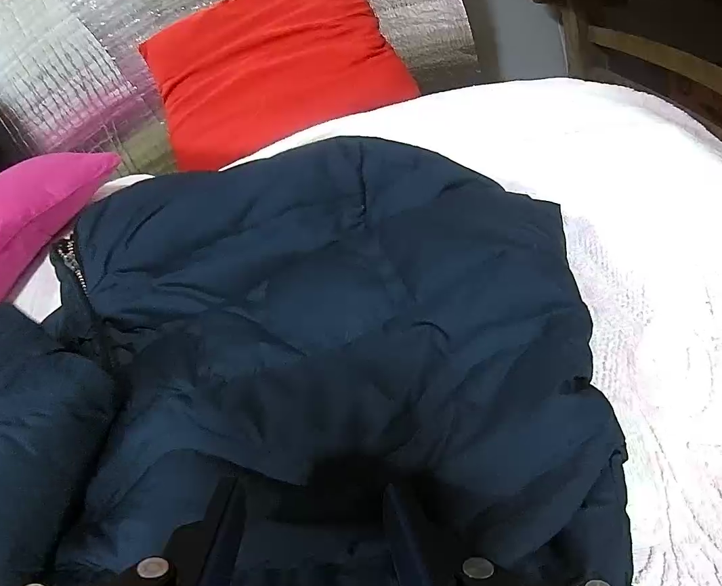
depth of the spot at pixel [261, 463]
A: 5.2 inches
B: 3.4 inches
A
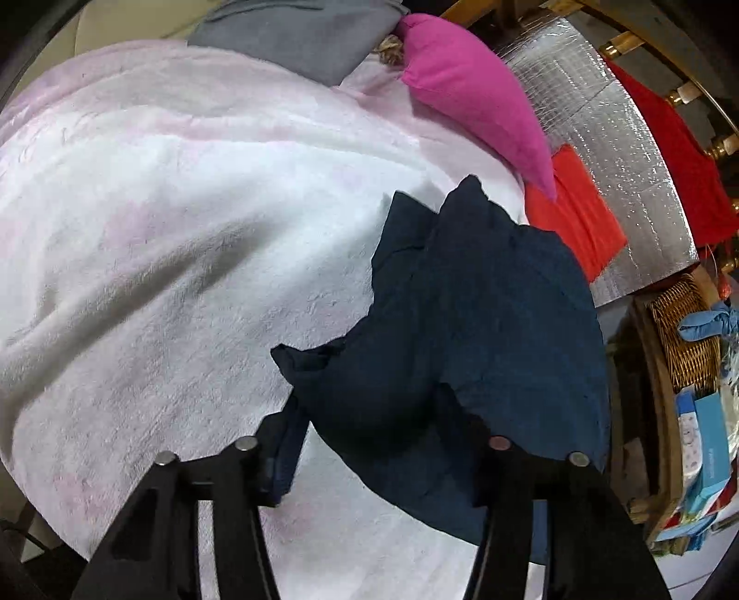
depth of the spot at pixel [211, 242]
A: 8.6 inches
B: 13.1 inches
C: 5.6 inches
C
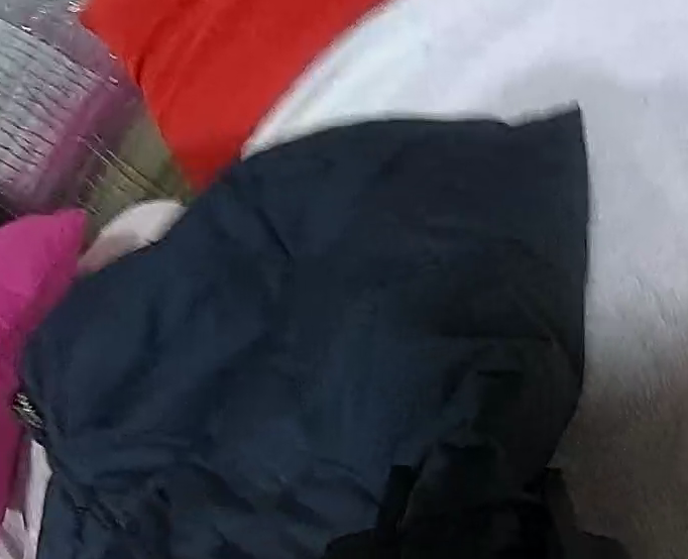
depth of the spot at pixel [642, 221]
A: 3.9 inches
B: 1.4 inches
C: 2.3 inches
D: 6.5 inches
D
